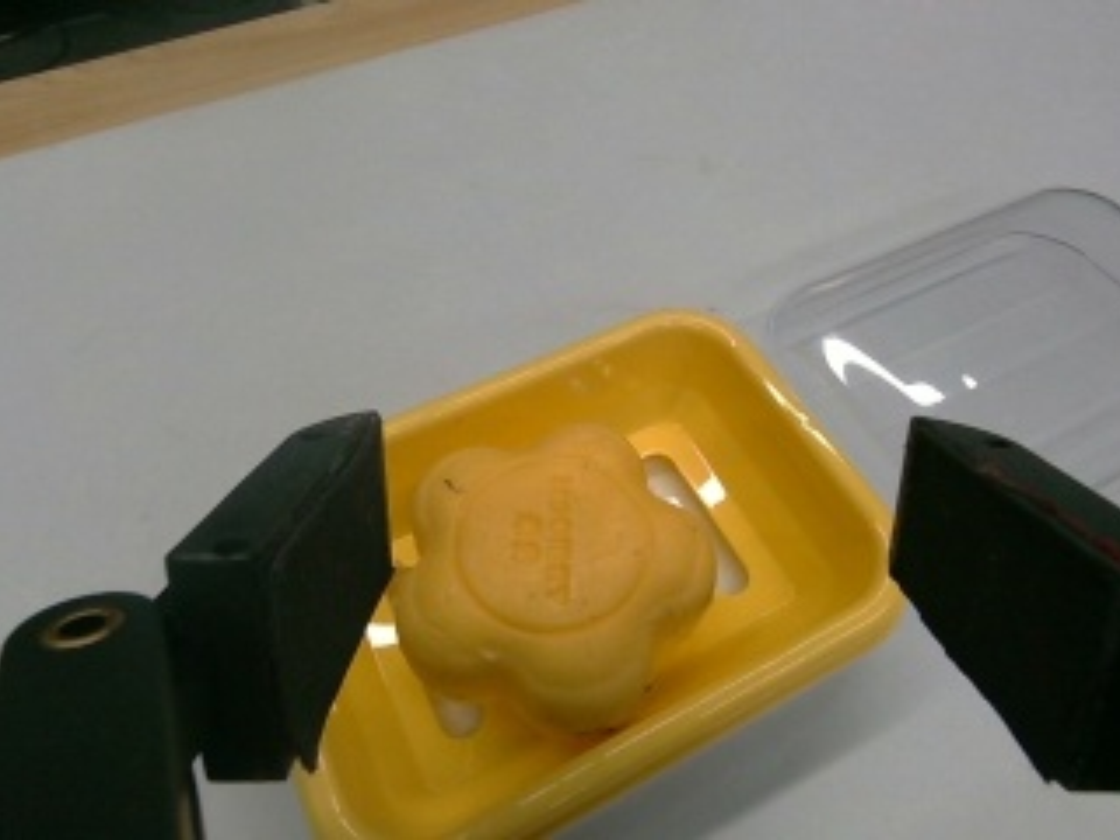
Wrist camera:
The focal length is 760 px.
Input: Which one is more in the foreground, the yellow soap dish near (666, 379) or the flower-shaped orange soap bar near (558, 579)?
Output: flower-shaped orange soap bar
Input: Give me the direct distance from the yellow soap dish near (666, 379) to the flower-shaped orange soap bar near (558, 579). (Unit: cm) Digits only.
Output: 7.6
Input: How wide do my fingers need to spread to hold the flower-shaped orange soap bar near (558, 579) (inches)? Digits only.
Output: 2.3
